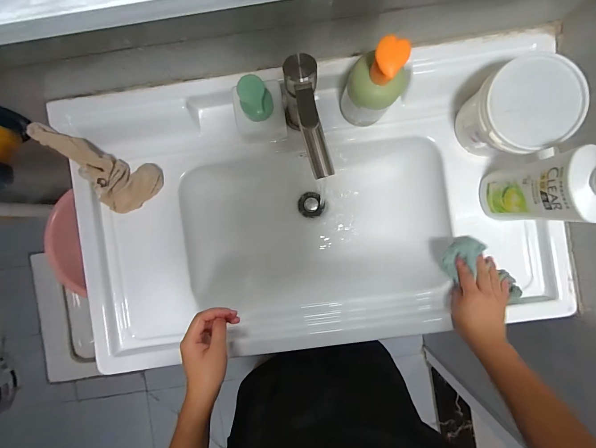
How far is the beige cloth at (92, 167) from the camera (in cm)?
51.3
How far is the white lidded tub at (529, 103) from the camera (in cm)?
46.3
